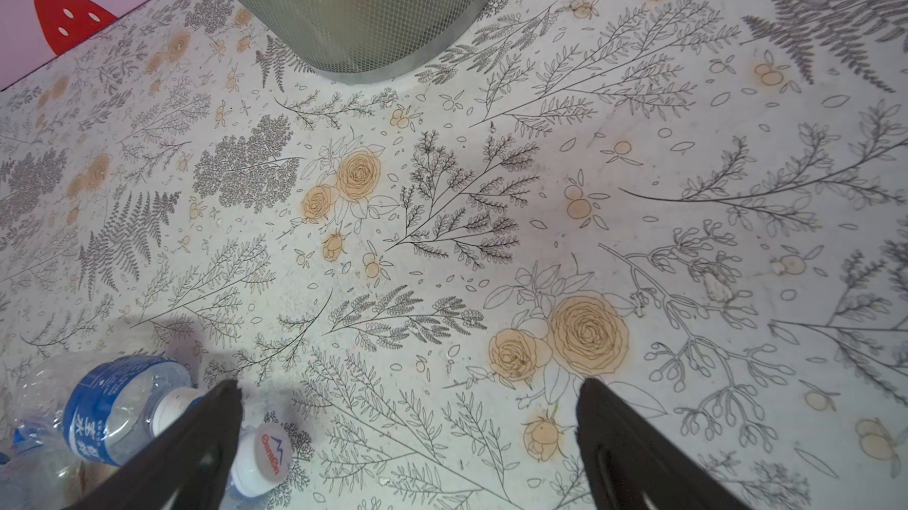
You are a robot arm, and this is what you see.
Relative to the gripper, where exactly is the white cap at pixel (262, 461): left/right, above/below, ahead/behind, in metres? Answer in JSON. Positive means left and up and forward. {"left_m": 0.086, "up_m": -0.124, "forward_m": 0.054}
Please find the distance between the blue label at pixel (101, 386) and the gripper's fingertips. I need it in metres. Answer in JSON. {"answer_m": 0.262}
